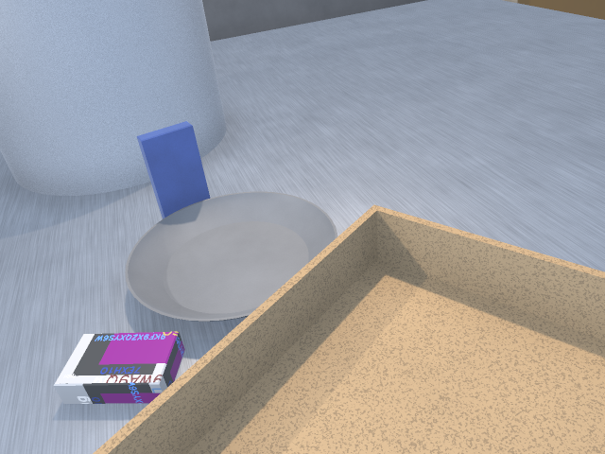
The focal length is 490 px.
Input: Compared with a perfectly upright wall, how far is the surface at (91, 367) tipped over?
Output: About 90°.
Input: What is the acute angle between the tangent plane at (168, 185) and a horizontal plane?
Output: About 90°.
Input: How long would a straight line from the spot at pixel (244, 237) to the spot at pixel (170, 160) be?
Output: About 0.09 m.
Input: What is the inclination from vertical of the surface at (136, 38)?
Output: About 0°.
